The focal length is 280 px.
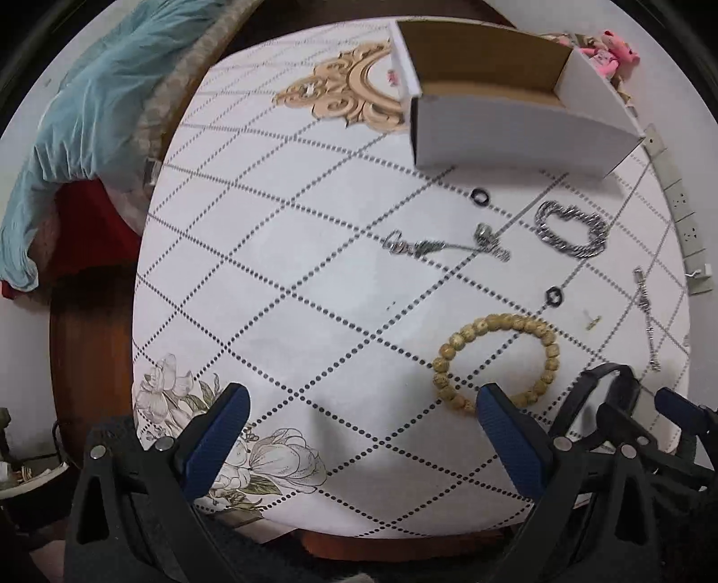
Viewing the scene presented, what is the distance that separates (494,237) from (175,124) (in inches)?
22.60

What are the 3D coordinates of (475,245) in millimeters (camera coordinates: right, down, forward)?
(74, -39, 166)

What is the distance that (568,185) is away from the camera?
0.524ft

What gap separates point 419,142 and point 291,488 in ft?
0.817

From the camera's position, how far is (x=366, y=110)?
0.635ft

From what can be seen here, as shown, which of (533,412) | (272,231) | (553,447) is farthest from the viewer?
(272,231)

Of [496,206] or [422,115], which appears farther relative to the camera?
[496,206]

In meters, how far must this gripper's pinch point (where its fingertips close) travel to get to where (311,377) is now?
0.052

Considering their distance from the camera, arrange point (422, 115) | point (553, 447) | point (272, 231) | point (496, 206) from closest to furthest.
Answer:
point (553, 447) → point (422, 115) → point (496, 206) → point (272, 231)

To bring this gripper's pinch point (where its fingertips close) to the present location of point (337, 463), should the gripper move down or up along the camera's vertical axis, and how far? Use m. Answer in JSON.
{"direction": "down", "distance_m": 0.070}

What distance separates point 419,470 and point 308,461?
0.244ft

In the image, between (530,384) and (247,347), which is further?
(247,347)

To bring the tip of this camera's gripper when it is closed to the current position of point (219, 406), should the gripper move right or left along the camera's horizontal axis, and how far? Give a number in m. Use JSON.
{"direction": "left", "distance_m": 0.053}

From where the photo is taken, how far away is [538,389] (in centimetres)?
14.4

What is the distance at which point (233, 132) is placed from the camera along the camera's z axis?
214 millimetres

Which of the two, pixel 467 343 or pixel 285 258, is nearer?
pixel 467 343

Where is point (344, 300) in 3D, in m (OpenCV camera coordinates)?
(-0.011, -0.003, 0.174)

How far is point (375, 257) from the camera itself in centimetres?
17.5

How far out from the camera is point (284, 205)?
0.625ft

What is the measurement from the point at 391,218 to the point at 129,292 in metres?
1.077

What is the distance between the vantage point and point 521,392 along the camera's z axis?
0.149m

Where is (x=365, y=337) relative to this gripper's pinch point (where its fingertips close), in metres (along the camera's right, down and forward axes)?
(0.003, -0.014, 0.038)

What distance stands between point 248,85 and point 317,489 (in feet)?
1.333

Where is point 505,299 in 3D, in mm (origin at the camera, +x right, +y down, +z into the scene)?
(92, -4, 159)

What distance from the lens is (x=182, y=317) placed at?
19.2 centimetres

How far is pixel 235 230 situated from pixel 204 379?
0.118 metres

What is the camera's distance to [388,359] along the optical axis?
0.541ft
